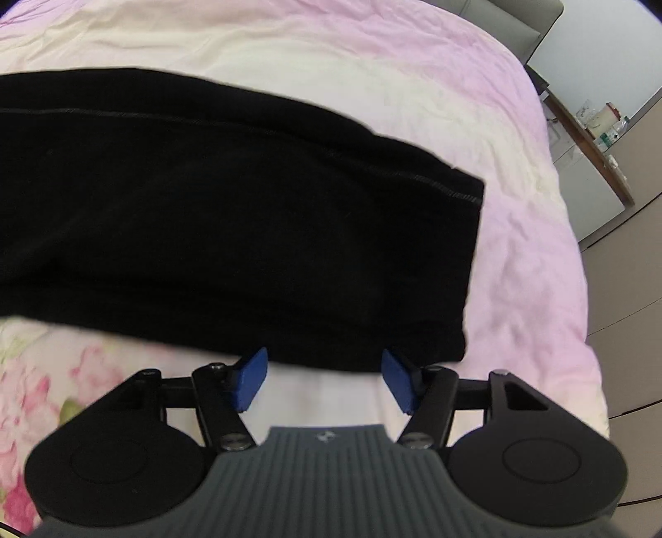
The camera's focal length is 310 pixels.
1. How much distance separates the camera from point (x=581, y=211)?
Depth: 0.919 m.
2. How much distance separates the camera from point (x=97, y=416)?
Depth: 0.055 m.
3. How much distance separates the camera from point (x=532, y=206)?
Depth: 0.363 m.
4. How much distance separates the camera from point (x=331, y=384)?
Depth: 0.198 m.
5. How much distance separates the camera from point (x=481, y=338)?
Depth: 0.260 m.
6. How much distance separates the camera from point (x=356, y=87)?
Depth: 0.328 m.
